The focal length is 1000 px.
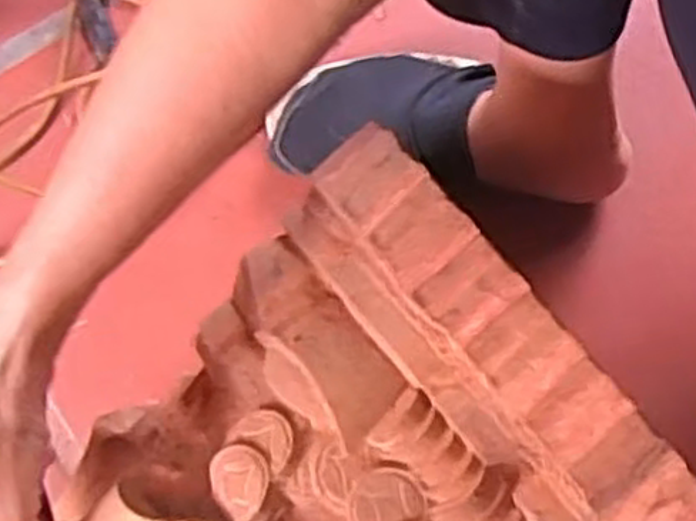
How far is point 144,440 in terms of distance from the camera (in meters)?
0.496

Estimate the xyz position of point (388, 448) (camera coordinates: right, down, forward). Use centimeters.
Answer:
(1.8, 8.3, 44.5)

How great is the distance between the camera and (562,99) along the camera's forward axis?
550 mm

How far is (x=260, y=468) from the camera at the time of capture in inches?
17.68

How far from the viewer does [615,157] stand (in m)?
0.605

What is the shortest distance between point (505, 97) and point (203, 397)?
232 millimetres

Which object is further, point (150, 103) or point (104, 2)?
point (104, 2)

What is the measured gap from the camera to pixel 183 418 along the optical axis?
1.660 feet

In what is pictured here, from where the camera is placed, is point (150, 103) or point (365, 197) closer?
point (150, 103)

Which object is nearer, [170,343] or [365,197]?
[365,197]

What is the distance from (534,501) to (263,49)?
0.226 meters

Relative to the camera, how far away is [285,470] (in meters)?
0.447

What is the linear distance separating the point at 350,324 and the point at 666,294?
28.6 centimetres

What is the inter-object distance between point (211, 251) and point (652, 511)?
33.8cm

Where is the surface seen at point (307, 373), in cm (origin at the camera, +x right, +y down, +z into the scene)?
(-1.8, 5.1, 45.5)

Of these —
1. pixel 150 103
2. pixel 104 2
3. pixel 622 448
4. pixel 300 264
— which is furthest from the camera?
pixel 104 2

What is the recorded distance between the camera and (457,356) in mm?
441

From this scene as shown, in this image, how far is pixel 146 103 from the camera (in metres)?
0.373

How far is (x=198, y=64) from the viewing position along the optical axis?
36.4 cm

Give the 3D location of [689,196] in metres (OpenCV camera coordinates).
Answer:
(0.223, -0.042, 0.645)

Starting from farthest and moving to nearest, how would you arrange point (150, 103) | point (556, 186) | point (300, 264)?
point (556, 186) > point (300, 264) > point (150, 103)

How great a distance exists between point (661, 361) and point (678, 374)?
0.013 meters

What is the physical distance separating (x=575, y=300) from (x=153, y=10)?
0.391 metres
